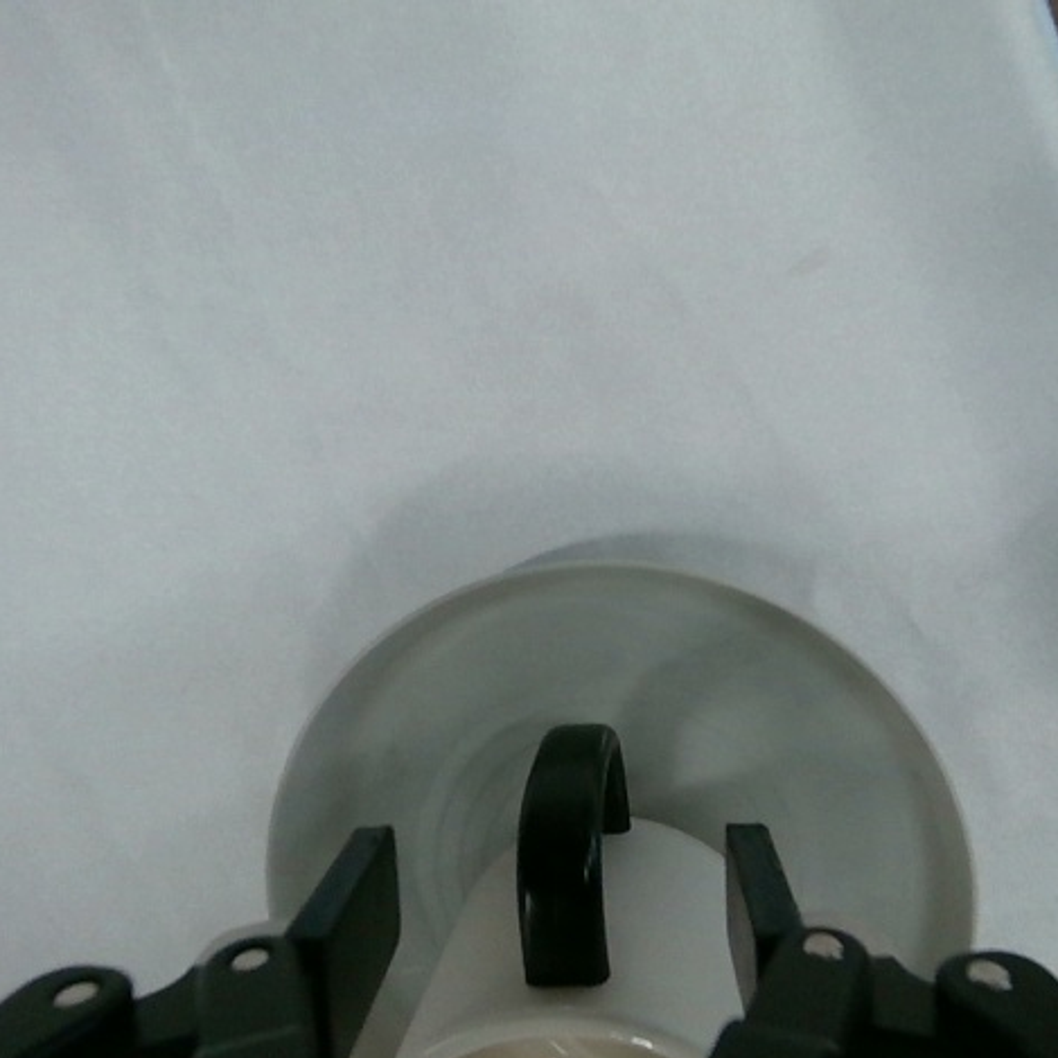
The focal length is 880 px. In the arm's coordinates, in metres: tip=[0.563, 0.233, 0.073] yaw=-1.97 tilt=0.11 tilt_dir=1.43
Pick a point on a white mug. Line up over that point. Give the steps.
White mug: pixel (639, 1027)
Going straight down, the gripper lands at: (559, 862)
Gap right in the image ≈ 0.016 m
Gap up in the image ≈ -0.025 m
Image right, in the arm's axes = (cos(yaw), sin(yaw)) = (cos(-1.97), sin(-1.97)) = (-0.389, -0.921)
Image up, in the arm's axes = (-sin(yaw), cos(yaw)) = (0.921, -0.389)
Move = gap right · image right + gap up · image up = 0.016 · (-0.389, -0.921) + (-0.025) · (0.921, -0.389) = (-0.029, -0.005) m
Goal = tip + move = (0.563, 0.233) + (-0.029, -0.005) = (0.534, 0.228) m
Length of the move = √((-0.029)² + (-0.005)²) = 0.029 m
Lined up to begin with (within 0.02 m)? 0.029 ≥ 0.02, so no
